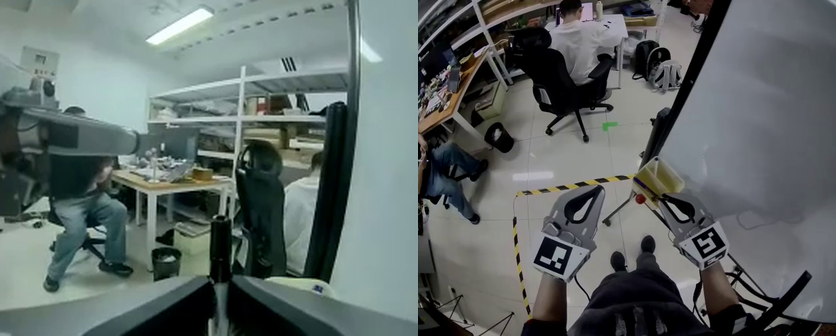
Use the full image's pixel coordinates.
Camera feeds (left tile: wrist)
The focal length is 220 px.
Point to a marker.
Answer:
(219,311)

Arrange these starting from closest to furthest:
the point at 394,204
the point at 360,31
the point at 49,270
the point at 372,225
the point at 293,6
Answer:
the point at 394,204
the point at 372,225
the point at 360,31
the point at 49,270
the point at 293,6

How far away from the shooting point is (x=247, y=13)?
7.462 feet

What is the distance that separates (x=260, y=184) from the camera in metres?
0.976

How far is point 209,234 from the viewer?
7.033ft

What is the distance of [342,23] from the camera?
1.958 metres

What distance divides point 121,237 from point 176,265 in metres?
0.505

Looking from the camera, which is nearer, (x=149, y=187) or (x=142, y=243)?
(x=149, y=187)

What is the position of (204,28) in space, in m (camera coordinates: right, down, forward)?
(-0.074, -1.870, 2.730)

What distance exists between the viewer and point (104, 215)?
5.319 feet

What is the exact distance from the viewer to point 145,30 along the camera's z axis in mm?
2966

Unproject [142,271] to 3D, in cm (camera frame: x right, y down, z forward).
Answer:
(-55.1, 84.8, 171.1)

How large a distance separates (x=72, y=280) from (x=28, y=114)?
1820 mm

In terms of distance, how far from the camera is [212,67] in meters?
3.293

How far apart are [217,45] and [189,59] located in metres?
0.629

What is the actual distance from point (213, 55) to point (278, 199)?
9.795 ft

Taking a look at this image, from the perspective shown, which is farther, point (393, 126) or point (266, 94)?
point (266, 94)

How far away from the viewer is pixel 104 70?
9.017 feet
